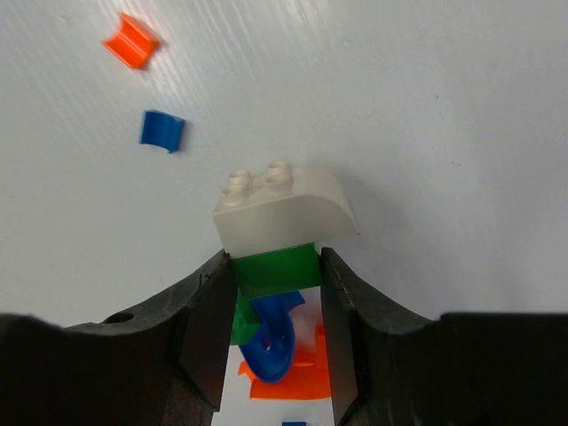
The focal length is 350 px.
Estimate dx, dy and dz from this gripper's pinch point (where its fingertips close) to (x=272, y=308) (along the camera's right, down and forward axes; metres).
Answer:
(-0.002, 0.023, 0.001)

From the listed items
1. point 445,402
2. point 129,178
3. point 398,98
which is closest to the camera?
point 445,402

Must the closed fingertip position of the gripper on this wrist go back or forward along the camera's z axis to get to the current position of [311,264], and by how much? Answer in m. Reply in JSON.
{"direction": "back", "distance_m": 0.021}

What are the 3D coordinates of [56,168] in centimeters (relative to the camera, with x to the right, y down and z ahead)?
(-11.6, -2.1, 17.0)

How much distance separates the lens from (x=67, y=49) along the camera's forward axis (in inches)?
5.91

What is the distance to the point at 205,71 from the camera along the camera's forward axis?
5.89 inches

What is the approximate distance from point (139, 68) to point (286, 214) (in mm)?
96

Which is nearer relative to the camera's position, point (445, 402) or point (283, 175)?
point (445, 402)

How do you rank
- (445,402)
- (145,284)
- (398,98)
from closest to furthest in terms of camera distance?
(445,402), (398,98), (145,284)

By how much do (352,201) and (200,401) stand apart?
0.109 metres

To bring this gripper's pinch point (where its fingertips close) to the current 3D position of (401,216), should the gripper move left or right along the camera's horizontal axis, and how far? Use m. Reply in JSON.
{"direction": "right", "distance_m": 0.058}

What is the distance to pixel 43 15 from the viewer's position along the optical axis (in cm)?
14.6

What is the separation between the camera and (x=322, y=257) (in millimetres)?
137

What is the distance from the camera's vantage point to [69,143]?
165 mm

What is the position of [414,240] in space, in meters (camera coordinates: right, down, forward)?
(0.061, 0.015, 0.171)

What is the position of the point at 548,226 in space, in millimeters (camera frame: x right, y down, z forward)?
(122, 7, 164)

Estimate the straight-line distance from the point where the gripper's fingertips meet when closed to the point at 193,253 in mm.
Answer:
57

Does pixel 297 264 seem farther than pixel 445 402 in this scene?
Yes

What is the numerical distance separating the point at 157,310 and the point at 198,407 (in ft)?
0.088

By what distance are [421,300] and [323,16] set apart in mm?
144

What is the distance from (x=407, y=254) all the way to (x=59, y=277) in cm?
19.0

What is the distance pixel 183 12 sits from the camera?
142mm

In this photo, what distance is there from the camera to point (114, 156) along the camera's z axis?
16.6 cm

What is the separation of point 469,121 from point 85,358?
15.8 centimetres

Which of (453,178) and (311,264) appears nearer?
(311,264)

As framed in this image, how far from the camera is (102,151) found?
166 mm

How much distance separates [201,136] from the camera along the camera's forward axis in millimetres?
160
